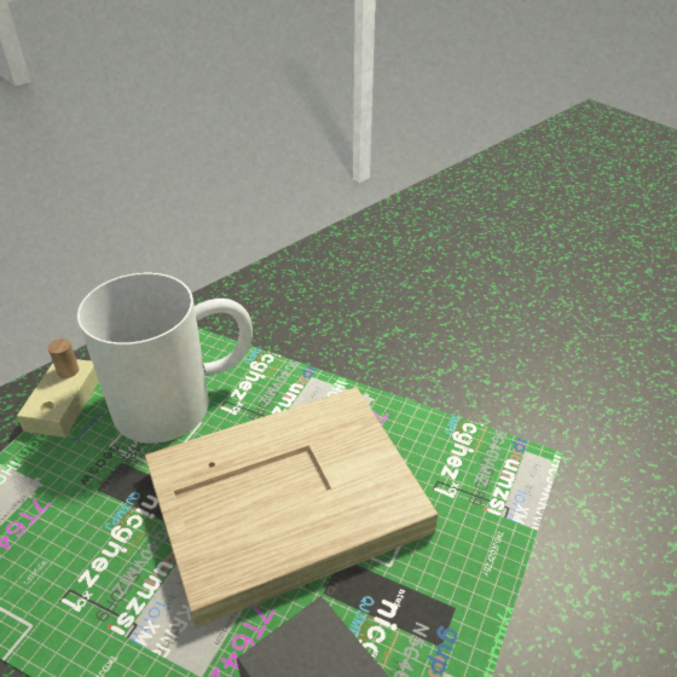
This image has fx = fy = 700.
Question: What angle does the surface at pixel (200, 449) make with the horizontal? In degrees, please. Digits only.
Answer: 0

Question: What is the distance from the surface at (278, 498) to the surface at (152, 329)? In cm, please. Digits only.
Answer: 17

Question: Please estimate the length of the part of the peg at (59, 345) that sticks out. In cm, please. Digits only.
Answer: 3

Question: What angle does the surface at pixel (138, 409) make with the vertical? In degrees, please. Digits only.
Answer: 1

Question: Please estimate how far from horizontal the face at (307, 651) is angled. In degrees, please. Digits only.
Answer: 0

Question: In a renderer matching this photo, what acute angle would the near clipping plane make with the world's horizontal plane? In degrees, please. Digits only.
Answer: 48

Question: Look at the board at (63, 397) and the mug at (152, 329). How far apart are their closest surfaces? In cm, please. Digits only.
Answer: 2

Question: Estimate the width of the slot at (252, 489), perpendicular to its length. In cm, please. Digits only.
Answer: 4

